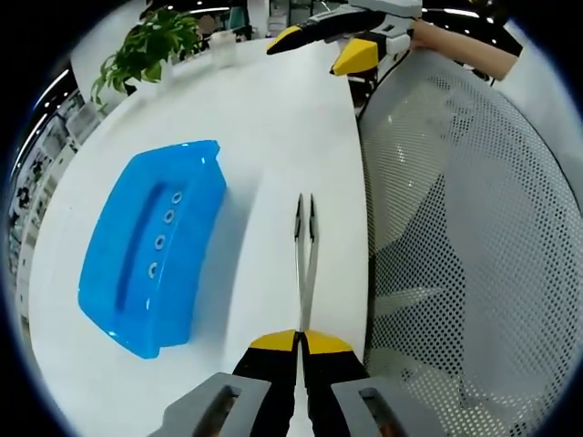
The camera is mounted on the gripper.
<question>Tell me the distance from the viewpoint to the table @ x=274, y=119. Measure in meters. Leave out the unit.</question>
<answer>0.233</answer>
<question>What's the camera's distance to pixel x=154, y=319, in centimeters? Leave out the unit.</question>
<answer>8.0</answer>
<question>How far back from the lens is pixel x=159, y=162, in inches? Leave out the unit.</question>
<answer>5.8</answer>
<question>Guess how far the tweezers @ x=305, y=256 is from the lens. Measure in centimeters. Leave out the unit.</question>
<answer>15.1</answer>
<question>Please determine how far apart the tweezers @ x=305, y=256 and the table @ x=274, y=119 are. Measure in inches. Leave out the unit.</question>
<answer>8.0</answer>
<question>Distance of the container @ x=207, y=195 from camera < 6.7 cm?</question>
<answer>no</answer>
